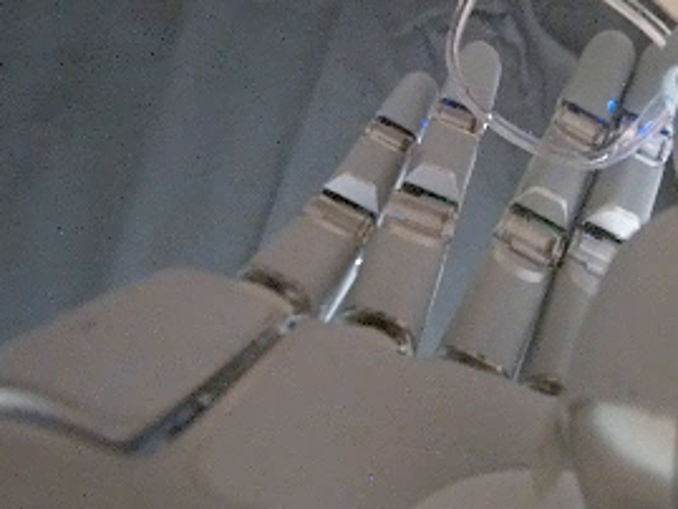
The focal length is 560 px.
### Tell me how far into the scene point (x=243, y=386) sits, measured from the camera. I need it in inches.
2.8 inches.

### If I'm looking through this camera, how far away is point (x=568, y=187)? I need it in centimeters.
12.3 centimeters.

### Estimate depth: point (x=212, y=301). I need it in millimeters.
84 millimeters.

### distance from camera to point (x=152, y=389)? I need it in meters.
0.072 meters.

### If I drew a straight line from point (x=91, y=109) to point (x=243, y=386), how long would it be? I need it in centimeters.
39.2 centimeters.

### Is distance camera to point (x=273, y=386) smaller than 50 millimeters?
No.

